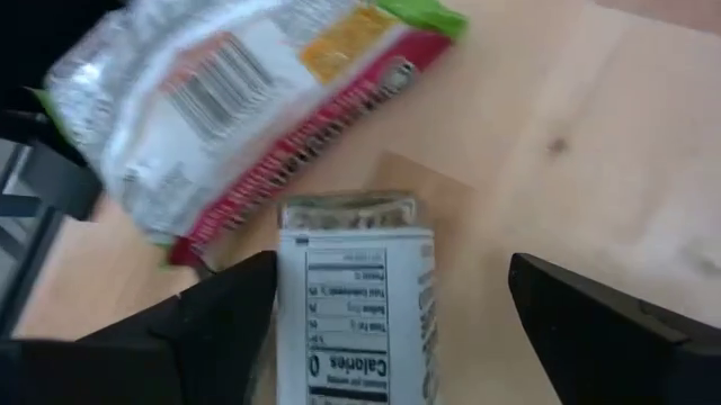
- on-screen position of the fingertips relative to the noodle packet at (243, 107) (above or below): below
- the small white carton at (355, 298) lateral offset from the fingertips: 1.2 cm left
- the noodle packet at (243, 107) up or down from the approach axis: up
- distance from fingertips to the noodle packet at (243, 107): 6.9 cm
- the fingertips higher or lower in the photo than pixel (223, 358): higher
